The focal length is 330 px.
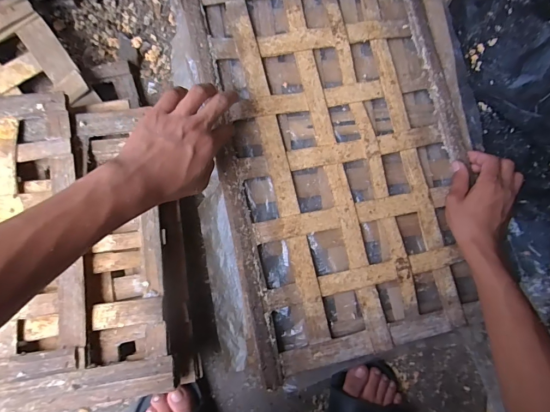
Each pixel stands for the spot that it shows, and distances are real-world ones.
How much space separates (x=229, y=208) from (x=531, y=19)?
56.5 cm

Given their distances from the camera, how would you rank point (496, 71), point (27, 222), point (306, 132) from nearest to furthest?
1. point (27, 222)
2. point (306, 132)
3. point (496, 71)

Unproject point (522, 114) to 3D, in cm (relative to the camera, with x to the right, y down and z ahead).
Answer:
(38.5, -14.2, 47.6)

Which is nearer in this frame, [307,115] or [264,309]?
[264,309]

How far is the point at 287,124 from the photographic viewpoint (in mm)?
447

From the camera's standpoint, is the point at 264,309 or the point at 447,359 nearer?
the point at 264,309

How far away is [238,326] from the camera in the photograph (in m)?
0.443

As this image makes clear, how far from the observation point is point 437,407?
1.585ft

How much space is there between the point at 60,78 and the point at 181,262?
311 mm

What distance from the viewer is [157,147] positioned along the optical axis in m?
0.318

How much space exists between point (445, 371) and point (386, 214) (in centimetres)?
26.8

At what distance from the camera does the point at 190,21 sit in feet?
1.407

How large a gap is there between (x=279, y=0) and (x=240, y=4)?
0.056m

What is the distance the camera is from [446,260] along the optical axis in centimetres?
42.6

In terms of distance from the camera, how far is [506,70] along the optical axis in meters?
0.514

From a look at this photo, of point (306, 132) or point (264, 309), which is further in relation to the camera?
point (306, 132)

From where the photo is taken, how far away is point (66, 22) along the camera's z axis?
1.711 feet

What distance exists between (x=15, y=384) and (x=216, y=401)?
0.776ft

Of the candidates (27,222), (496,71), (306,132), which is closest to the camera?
(27,222)

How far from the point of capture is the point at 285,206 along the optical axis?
0.426 m

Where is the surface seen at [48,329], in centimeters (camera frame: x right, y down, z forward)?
(-26.2, 14.3, 40.3)

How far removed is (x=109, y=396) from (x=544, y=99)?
0.723m

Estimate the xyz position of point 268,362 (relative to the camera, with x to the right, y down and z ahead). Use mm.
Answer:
(-6, 185, 395)
